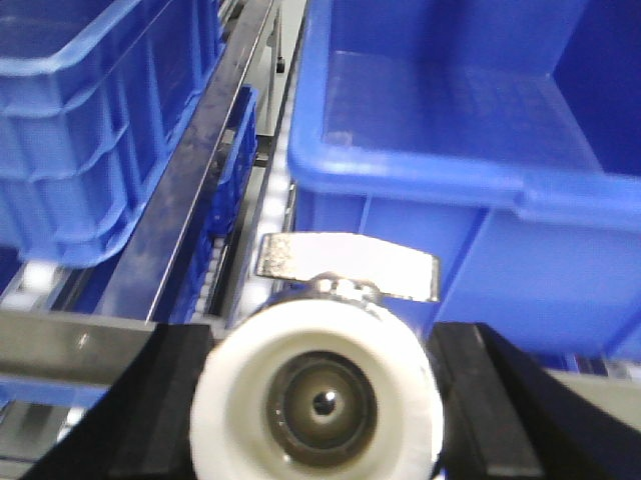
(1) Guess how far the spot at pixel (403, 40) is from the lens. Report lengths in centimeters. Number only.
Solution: 62.8
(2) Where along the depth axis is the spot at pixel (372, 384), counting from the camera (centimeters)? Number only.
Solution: 9.5
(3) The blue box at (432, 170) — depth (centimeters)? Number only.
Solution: 24.0
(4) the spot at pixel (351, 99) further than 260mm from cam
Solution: Yes
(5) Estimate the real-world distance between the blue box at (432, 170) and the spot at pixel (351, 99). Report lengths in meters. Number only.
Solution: 0.354
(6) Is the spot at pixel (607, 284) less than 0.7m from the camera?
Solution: Yes
